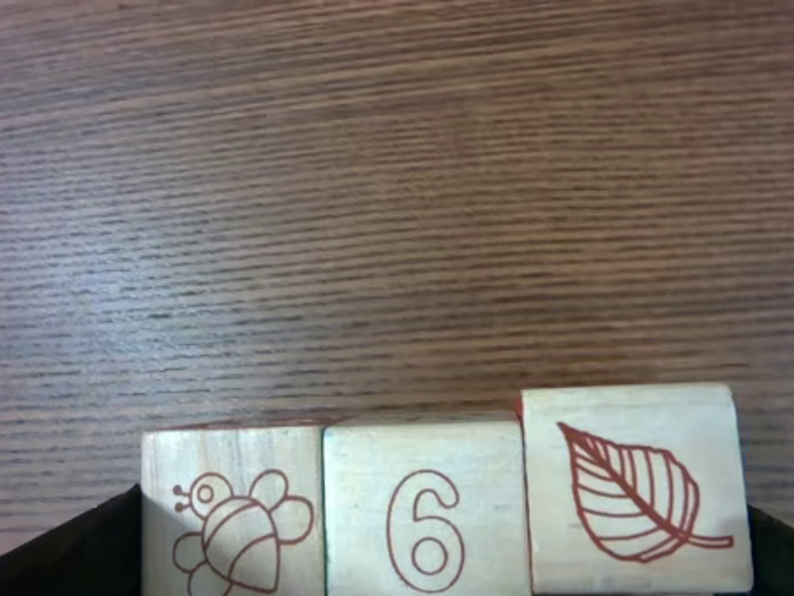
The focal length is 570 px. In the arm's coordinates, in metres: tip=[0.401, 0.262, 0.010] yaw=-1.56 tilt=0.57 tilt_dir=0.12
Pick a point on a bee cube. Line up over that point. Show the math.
Bee cube: pixel (233, 558)
Spot straight below the gripper: (429, 525)
Error right in the image ≈ -0.027 m
Error up in the image ≈ -0.002 m
Image right, in the arm's axes = (cos(yaw), sin(yaw)) = (cos(-1.56), sin(-1.56)) = (0.011, -1.000)
Image up, in the arm's axes = (-sin(yaw), cos(yaw)) = (1.000, 0.011)
Move = error right × image right + error up × image up = -0.027 × (0.011, -1.000) + (-0.002) × (1.000, 0.011) = (-0.002, 0.027) m
Target = tip + move = (0.401, 0.262) + (-0.002, 0.027) = (0.399, 0.289) m
Length of the move = √((-0.002)² + 0.027²) = 0.027 m
Lined up before the move (within 0.02 m)? 0.027 ≥ 0.02, so no
